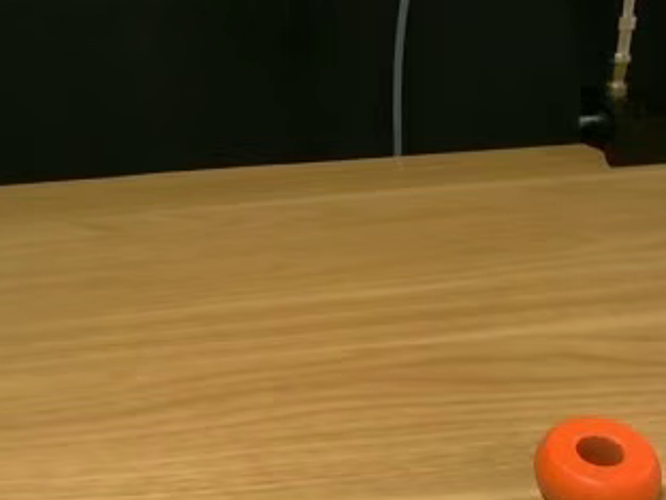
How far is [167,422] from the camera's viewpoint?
35.2 cm

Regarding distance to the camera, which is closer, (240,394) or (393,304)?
(240,394)

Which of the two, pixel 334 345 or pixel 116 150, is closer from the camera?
pixel 334 345

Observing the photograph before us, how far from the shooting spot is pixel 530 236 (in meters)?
0.502

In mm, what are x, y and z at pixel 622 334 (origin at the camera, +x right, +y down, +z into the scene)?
(138, 41, 405)

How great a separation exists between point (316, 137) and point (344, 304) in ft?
0.997

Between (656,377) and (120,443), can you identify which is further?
(656,377)

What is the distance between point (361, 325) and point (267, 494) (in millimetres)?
126

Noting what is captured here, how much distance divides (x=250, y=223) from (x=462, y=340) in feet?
0.588

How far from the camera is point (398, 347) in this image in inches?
15.75

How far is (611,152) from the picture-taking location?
59.0 centimetres

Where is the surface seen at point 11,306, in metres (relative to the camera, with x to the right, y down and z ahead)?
(-0.174, 0.031, 0.442)

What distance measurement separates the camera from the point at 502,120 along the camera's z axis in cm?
71.8

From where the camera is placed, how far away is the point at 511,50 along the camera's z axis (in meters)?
0.694

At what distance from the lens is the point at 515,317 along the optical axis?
422 millimetres

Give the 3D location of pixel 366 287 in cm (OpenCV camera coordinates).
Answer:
(1.7, 2.1, 45.2)

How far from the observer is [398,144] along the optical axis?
0.710 metres

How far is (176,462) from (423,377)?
11.8cm

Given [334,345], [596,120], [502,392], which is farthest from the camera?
[596,120]

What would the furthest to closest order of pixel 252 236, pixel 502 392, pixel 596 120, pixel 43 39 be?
pixel 43 39 → pixel 596 120 → pixel 252 236 → pixel 502 392

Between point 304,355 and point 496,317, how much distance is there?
100 millimetres

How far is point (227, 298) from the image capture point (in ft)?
1.464

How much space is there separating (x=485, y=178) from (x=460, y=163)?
3.2 cm
